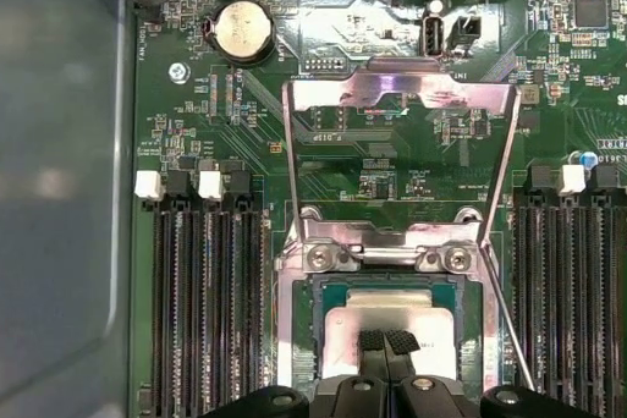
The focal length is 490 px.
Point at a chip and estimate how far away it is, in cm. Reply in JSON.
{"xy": [589, 5], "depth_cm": 17.1}
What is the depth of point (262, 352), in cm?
16.6
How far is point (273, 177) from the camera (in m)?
0.170
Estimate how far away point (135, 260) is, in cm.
16.9
